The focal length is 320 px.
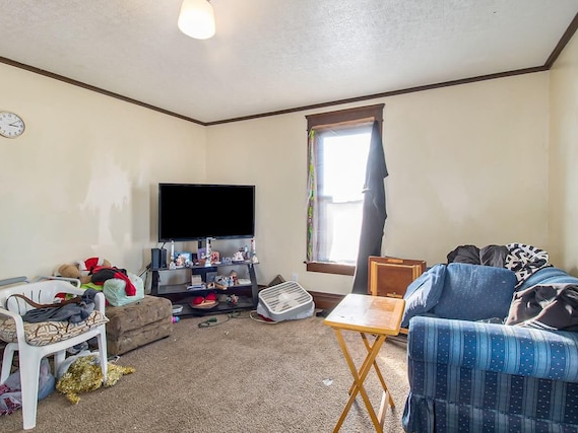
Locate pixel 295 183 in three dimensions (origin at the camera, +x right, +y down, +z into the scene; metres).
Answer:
(0.08, -0.43, 4.13)

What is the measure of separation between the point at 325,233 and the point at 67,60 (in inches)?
121

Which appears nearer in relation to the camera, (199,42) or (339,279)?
(199,42)

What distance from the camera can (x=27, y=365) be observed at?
1859 mm

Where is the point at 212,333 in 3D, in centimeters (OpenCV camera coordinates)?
(-76, 117, 323)

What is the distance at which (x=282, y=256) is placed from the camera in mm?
4234

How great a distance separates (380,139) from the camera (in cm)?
360

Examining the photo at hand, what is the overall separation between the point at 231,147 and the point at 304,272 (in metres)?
2.01

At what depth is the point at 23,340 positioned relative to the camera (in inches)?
73.6

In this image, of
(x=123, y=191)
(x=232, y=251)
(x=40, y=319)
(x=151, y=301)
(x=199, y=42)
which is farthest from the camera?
(x=232, y=251)

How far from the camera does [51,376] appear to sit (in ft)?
7.11

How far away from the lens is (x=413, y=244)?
3.48 meters

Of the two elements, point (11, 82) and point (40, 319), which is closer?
point (40, 319)

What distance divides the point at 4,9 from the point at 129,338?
2.51 meters

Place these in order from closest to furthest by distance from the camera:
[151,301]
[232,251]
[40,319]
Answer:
[40,319], [151,301], [232,251]

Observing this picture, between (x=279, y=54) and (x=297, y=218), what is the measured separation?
2008 mm

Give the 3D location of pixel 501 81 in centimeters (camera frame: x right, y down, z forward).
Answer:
(200, -127, 311)

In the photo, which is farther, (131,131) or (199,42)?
(131,131)

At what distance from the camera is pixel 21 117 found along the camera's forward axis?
9.04 feet

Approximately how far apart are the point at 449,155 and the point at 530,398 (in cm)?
235

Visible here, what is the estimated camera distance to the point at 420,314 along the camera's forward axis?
2.38 meters

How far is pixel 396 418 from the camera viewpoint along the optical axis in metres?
1.92

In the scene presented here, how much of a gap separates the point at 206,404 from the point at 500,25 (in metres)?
3.24
